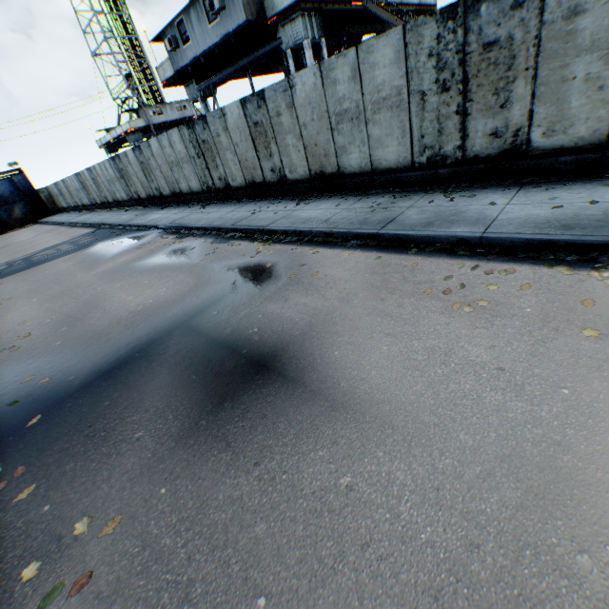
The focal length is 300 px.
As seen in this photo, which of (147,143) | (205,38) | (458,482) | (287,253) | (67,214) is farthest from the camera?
(67,214)

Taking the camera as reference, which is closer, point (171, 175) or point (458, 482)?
point (458, 482)

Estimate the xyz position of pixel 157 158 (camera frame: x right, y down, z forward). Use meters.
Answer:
(-8.02, -7.97, 16.61)

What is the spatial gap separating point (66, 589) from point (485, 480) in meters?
3.19

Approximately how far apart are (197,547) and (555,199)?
23.4 ft

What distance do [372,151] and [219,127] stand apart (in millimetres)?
6932

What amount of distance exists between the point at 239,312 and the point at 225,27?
15.3 meters

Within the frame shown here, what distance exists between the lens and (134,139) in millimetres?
36094

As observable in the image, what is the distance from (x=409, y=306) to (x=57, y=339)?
6.81m

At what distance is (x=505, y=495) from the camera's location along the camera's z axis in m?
2.07

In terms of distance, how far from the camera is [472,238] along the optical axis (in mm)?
5055

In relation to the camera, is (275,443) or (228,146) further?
(228,146)

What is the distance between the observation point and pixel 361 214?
7.48 metres

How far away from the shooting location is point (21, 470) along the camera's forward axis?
3385 millimetres

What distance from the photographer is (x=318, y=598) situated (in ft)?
6.13

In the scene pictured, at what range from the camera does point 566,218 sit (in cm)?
471

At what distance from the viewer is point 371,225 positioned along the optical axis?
6.66 metres

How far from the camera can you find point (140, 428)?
3.47m

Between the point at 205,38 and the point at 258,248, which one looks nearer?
the point at 258,248

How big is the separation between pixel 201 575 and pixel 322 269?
4.63m

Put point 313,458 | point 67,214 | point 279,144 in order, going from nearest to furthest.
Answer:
point 313,458 → point 279,144 → point 67,214

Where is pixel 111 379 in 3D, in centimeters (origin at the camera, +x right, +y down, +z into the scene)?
(-283, 110, 447)

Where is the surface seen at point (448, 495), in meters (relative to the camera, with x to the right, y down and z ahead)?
(1.02, 1.35, 2.16)
